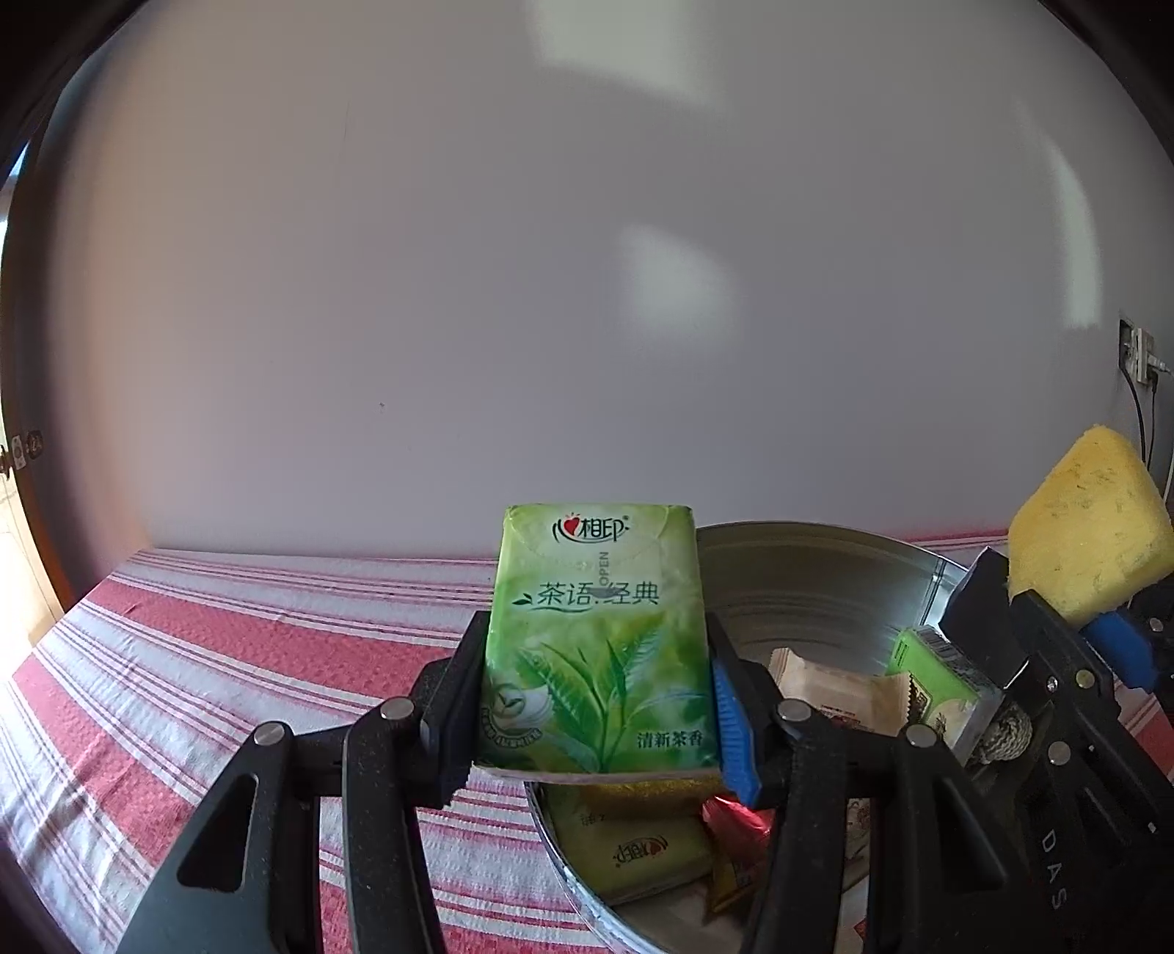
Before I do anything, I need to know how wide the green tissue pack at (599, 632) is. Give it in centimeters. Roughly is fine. 5cm
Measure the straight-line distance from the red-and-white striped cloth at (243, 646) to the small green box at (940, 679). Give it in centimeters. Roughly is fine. 43cm
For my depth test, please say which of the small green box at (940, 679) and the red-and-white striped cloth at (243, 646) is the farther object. The red-and-white striped cloth
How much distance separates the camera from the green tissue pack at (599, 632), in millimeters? 94mm
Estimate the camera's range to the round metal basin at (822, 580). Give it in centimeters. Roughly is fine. 26cm
